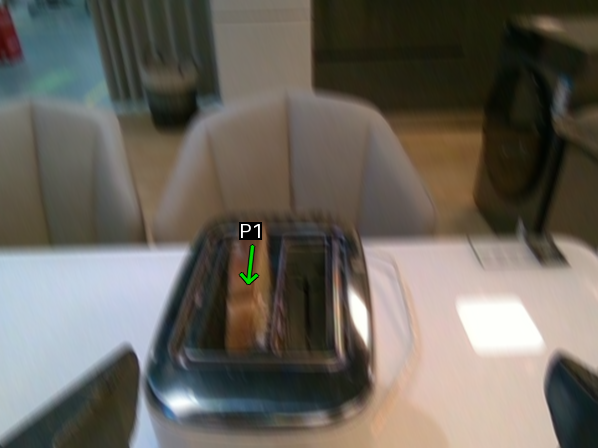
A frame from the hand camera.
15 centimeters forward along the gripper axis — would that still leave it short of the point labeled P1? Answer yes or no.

yes

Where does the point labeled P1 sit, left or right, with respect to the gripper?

left

